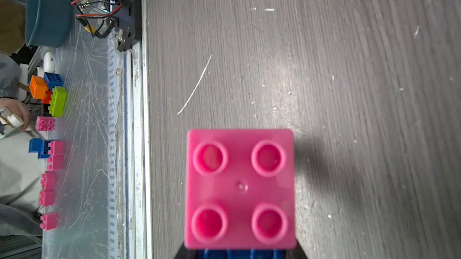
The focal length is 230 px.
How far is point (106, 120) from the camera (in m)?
0.39
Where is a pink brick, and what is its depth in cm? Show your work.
Position in the image: (241, 194)
Endpoints: (186, 189), (294, 189)
Span in the image = 294 - 186 = 108 px
True span ≈ 3.3 cm
Depth = focal length × true span / span in the image = 230 × 3.3 / 108 = 7.0 cm
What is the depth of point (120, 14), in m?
0.36
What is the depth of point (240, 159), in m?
0.07
